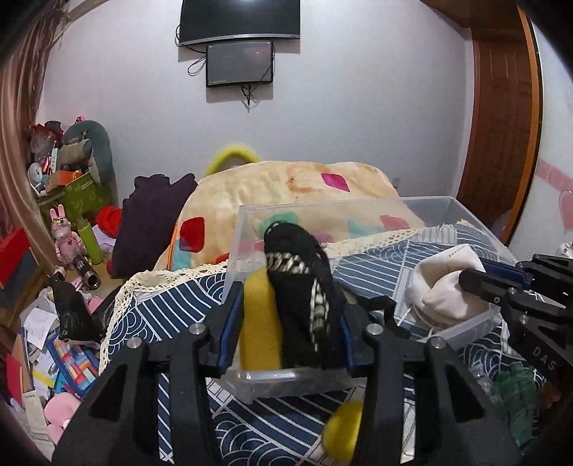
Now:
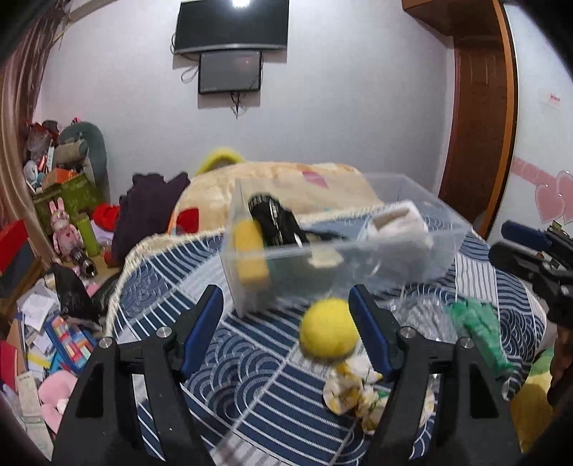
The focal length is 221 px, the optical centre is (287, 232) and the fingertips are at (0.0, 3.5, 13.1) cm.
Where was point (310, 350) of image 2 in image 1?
[335, 455]
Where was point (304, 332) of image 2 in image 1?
[330, 439]
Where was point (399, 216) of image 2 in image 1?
[457, 268]
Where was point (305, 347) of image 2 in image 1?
[329, 451]
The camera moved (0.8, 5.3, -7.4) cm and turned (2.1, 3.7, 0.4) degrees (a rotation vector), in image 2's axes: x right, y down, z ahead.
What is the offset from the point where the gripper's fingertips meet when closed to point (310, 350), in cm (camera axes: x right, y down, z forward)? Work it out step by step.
In image 1: (335, 455)
Lens distortion: too large to triangulate
Depth by eye ≈ 15.5 cm
Right of the camera ≈ 1.8 cm
Down from the camera ≈ 9.3 cm
Offset = (right, down, depth) - fingertips = (1.8, 9.3, 15.5) - (0.0, 3.5, 13.1) = (1.8, 5.8, 2.4) cm
Is that point where the fingertips would close? no
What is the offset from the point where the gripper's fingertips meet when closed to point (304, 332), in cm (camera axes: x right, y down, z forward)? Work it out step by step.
In image 1: (330, 439)
Lens distortion: too large to triangulate
Depth by eye ≈ 15.7 cm
Right of the camera ≈ 1.3 cm
Down from the camera ≈ 7.7 cm
Offset = (right, down, depth) - fingertips = (1.3, 7.7, 15.7) - (0.0, 3.5, 13.1) = (1.3, 4.2, 2.6) cm
Is that point where the fingertips would close? no
